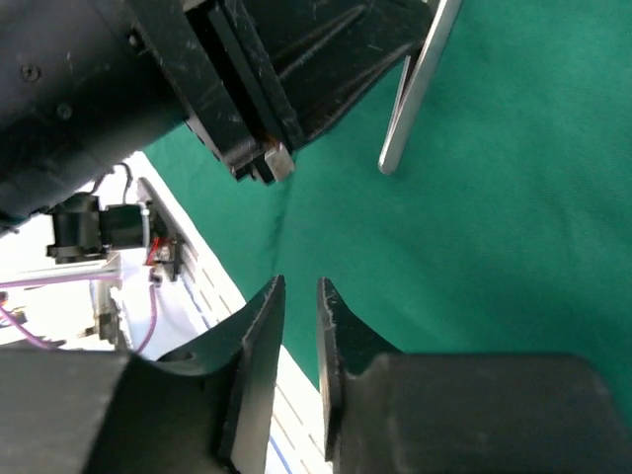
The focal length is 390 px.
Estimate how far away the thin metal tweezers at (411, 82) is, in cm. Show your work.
Real size ≈ 1.2 cm
Edge pixels: (401, 78), (427, 88)
Size in pixels = √((427 − 401)² + (88 − 78)²) = 28 px
Distance = focal length × real size ÷ size in pixels = 390 × 1.2 ÷ 28 = 16.7 cm
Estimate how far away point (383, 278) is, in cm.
19.8
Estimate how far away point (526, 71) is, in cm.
13.3
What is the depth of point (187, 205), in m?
0.43
